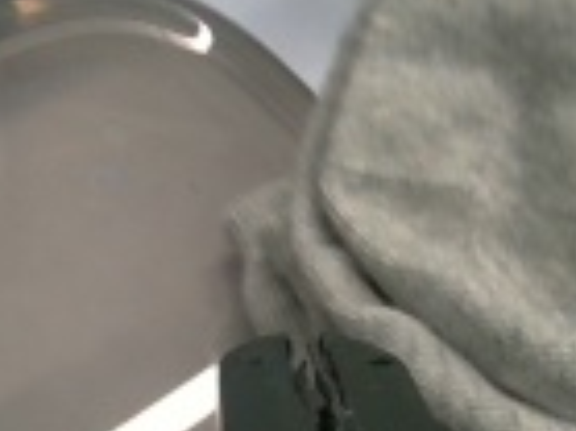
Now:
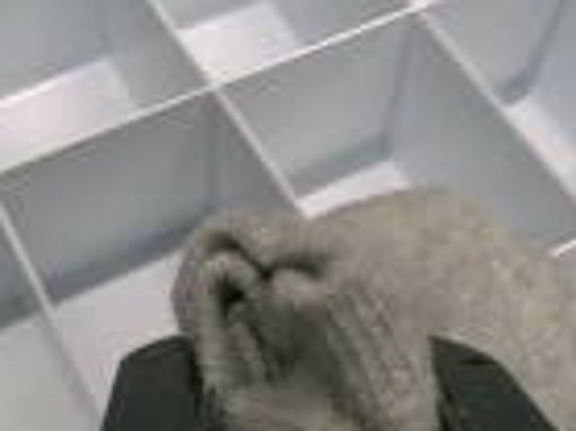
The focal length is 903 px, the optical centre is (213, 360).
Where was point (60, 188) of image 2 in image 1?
out of view
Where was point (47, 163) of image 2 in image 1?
out of view
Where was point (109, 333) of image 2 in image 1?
out of view
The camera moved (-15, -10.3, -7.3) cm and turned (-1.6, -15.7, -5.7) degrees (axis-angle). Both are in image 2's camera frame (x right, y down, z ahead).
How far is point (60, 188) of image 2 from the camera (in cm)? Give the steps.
In image 1: out of view, so can't triangulate
Depth by eye: about 22.7 cm
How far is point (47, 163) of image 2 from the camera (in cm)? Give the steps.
In image 1: out of view, so can't triangulate
Depth by eye: about 21.7 cm
